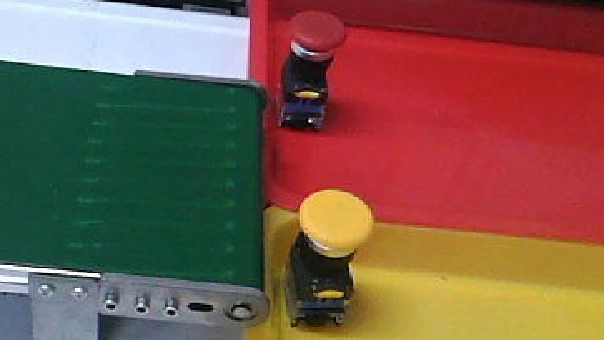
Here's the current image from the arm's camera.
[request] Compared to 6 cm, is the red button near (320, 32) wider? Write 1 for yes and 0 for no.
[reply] 0
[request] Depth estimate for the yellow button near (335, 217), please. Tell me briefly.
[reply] 41 cm or so.
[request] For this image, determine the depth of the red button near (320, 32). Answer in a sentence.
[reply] That's 52 cm.
